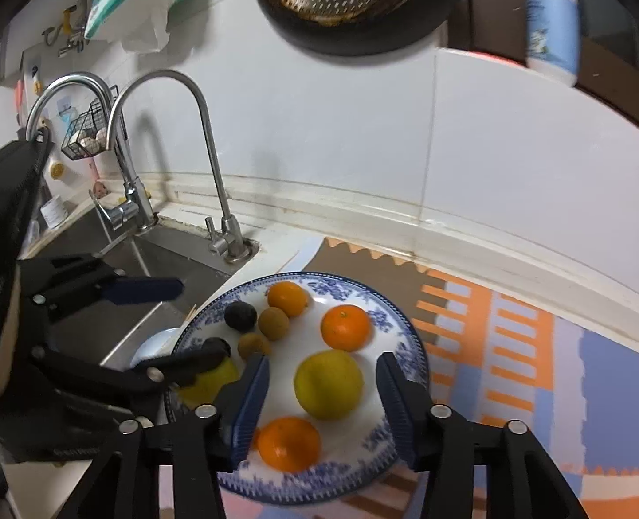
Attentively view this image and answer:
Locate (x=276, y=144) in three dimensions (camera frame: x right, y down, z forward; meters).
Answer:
(-0.057, -0.155, 0.342)

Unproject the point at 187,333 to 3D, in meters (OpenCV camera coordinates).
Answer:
(-0.122, 0.066, 0.225)

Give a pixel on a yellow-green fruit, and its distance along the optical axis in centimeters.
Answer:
(327, 384), 15.5 centimeters

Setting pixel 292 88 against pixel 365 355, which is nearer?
pixel 365 355

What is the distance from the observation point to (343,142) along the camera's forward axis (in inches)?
11.72

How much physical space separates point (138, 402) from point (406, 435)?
0.106m

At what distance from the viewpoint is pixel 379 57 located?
0.709 ft

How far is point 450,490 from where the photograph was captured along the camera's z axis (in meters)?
0.040

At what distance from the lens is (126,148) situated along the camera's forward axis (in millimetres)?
376

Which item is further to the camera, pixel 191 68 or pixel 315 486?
pixel 191 68

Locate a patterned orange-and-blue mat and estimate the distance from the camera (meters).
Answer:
[540, 357], 0.190 meters

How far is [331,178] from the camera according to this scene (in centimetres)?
33.5

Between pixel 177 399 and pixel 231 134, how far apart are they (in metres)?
0.354

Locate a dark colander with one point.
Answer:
(349, 12)

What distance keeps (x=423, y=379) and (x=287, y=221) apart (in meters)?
0.282

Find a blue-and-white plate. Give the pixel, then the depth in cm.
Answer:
(407,335), 21.4 cm

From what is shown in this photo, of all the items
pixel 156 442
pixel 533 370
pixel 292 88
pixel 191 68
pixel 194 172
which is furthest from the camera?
pixel 194 172

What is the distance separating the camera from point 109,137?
0.509 feet

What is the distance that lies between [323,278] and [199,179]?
1.083 ft

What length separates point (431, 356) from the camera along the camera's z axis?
0.688 ft

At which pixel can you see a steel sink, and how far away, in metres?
[110,255], 0.414 metres

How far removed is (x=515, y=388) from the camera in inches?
6.75
